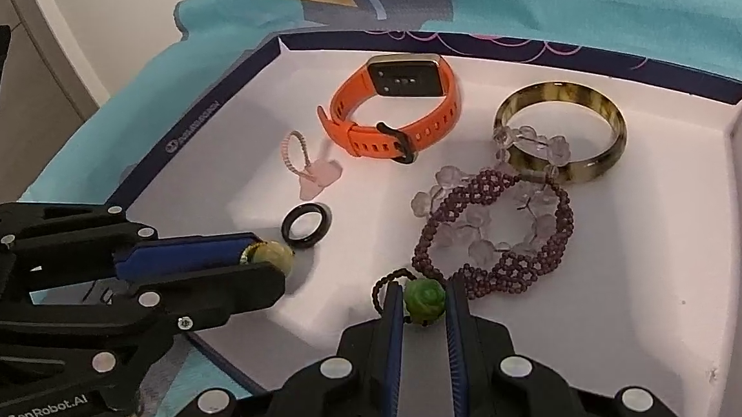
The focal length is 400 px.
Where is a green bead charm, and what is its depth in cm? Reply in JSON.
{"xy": [424, 295], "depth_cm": 12.5}
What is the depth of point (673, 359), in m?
0.101
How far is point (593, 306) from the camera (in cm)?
12.1
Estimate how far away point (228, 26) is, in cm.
41.5
